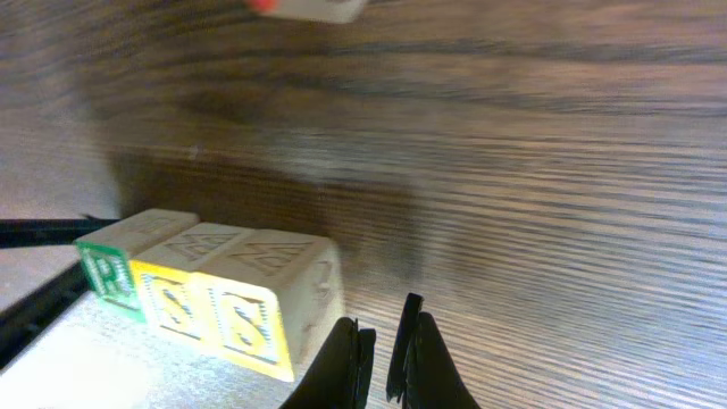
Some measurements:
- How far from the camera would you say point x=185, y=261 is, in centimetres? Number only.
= 11.1
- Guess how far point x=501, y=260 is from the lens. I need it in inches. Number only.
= 3.7
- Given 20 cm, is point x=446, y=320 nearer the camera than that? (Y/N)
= Y
